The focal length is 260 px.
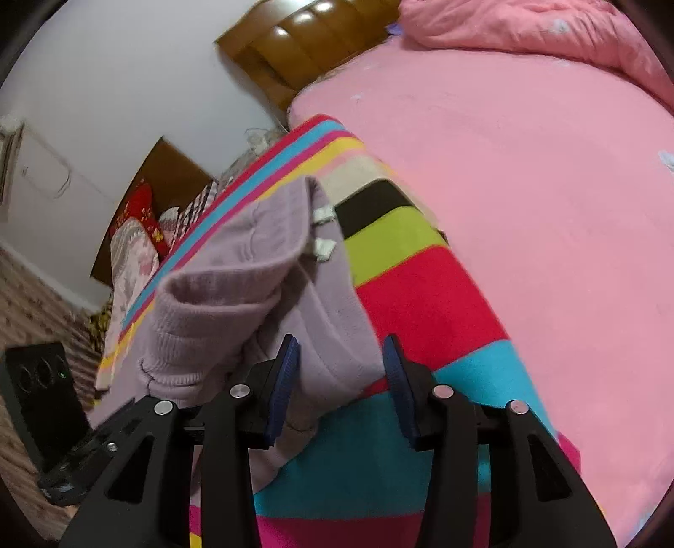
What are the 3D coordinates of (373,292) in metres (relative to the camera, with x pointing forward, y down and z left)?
(0.142, 0.007, -0.019)

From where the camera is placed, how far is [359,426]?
0.114 meters

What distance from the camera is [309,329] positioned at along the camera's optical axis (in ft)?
0.459

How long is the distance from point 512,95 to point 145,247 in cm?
157.1

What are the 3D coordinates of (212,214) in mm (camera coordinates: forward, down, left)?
(418, -114, 224)

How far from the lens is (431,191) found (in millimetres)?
273

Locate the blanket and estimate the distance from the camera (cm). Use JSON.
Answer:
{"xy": [405, 236], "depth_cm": 15.0}

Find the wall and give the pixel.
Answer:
(84, 165)

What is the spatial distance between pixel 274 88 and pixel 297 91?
13.2 cm

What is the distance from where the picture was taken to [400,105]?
0.425 metres

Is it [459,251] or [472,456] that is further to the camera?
[459,251]

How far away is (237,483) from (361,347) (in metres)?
0.091

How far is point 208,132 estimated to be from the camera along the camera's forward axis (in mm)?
1230

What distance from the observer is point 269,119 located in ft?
4.249

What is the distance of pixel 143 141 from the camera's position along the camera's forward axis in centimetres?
109.6

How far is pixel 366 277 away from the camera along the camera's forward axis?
149 mm

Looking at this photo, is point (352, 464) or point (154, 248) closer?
point (352, 464)

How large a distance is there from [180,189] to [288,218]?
1658 millimetres

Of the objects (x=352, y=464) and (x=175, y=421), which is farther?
(x=352, y=464)
